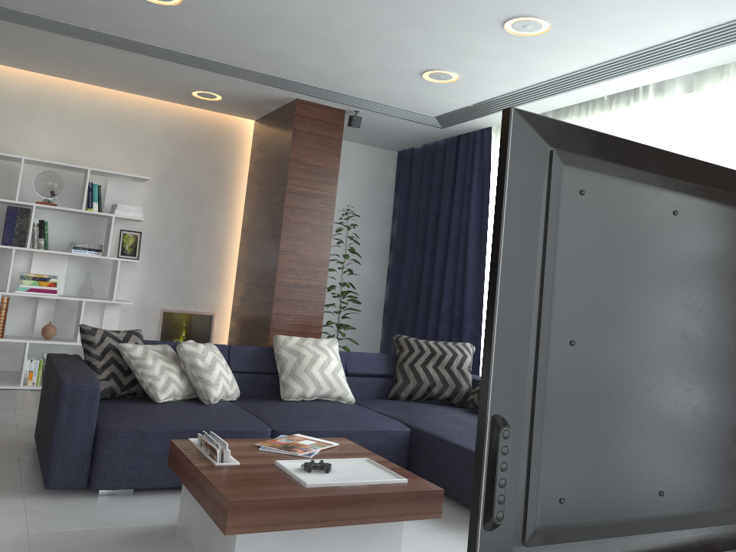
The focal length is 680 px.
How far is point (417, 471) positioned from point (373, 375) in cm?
106

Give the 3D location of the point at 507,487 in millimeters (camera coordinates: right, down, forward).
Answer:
(185, 279, 923)

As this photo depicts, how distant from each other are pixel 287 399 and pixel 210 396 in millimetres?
532

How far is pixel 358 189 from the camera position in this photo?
6946mm

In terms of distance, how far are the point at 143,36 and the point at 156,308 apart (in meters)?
2.61

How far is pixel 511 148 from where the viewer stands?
937 millimetres

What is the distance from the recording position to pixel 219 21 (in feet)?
13.0

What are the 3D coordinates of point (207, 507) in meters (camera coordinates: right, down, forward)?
(-0.53, 0.76, 2.30)

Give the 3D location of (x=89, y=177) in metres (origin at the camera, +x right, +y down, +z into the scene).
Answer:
(-2.41, -0.86, 5.82)

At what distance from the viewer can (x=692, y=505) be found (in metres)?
1.08

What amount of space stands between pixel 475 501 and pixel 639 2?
3.04 meters

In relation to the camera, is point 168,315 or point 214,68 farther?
point 168,315

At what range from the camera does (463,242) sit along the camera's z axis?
602cm

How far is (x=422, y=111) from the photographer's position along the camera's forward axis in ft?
18.0

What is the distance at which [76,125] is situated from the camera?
576 cm

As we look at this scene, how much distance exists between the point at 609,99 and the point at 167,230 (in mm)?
3915

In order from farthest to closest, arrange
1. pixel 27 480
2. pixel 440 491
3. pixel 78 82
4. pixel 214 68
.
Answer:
pixel 78 82, pixel 214 68, pixel 27 480, pixel 440 491

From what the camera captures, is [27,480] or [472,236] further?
[472,236]

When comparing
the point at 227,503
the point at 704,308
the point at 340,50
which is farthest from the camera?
the point at 340,50

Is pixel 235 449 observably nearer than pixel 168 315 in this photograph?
Yes

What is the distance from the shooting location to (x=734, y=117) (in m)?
3.89

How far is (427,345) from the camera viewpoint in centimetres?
482

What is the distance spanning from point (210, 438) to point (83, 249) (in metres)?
3.48
